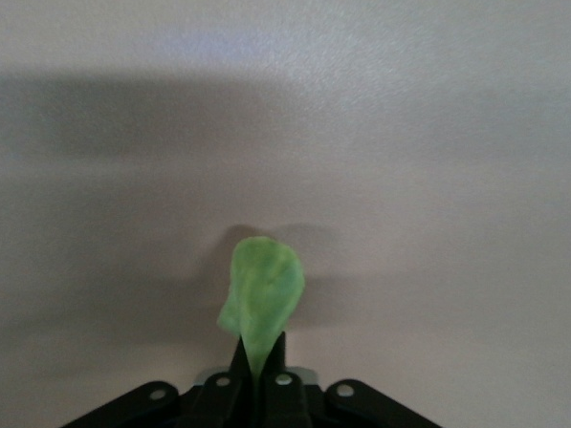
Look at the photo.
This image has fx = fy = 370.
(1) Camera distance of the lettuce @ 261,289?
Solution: 5.5 inches
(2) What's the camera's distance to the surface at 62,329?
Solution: 6.5 inches
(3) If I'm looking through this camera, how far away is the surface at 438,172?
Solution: 6.4 inches
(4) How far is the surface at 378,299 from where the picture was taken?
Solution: 7.1 inches
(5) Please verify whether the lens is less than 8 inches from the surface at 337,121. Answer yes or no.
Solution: yes
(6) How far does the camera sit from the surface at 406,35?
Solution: 5.7 inches
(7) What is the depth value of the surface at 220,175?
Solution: 6.0 inches
